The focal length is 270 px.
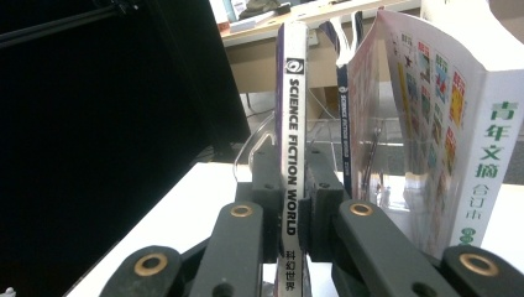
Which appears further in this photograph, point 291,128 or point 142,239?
point 142,239

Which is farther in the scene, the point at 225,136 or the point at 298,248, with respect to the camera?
the point at 225,136

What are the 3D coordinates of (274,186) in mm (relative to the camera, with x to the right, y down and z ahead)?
(3, 11, 78)

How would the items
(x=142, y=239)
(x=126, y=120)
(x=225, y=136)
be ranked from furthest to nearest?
(x=225, y=136) > (x=126, y=120) > (x=142, y=239)

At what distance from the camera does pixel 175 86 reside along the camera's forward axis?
154.4cm

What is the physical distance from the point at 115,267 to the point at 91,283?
0.039m

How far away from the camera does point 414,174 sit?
0.299m

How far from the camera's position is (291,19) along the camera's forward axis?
1531 millimetres

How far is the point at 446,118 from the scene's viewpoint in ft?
0.570

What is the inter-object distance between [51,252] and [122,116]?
2.103ft

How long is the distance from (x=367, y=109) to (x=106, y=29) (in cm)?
134.4

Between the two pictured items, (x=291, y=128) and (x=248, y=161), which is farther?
(x=248, y=161)

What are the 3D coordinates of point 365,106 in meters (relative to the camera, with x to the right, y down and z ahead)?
(0.085, -0.036, 0.221)

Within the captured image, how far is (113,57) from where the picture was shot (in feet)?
4.059

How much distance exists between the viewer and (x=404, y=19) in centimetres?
21.7

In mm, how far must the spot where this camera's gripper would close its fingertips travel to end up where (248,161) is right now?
259

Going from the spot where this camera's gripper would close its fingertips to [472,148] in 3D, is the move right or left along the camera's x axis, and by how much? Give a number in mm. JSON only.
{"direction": "right", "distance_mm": 96}

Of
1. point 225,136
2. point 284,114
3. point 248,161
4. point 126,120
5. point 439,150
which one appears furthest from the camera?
point 225,136

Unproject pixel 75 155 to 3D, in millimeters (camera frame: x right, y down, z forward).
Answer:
(-790, 26, 1136)

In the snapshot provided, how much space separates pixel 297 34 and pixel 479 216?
0.500 ft

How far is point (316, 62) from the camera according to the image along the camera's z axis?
1579 millimetres

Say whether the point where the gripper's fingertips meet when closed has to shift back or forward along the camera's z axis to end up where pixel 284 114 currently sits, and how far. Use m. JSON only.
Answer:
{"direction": "back", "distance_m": 0.026}

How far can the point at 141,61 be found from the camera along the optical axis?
4.440 feet

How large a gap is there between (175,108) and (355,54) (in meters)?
1.523

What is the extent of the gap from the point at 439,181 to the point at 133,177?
1.424 meters

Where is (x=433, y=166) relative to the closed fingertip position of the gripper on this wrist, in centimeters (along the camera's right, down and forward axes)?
(12.8, 0.7, 10.1)

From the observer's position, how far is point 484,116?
12.2cm
